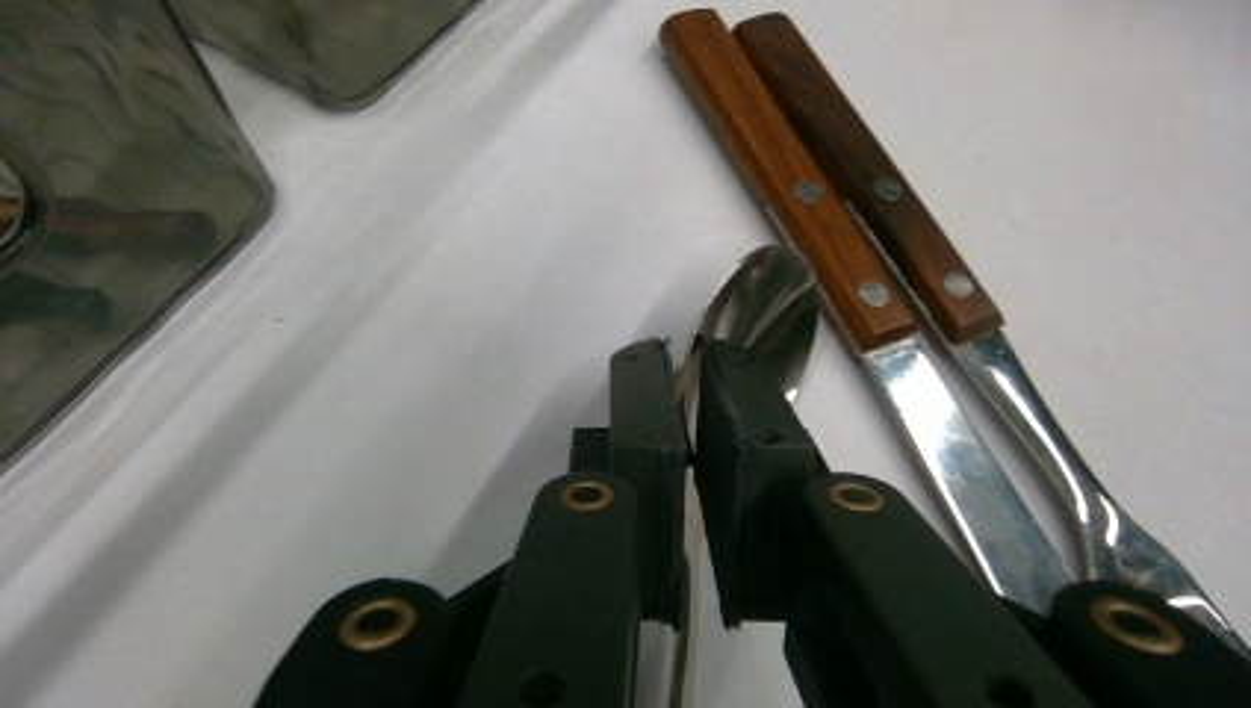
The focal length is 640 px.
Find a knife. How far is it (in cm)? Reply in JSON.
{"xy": [871, 314], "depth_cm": 12.7}
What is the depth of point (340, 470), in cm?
11.5
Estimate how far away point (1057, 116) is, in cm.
17.1
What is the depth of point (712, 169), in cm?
15.3
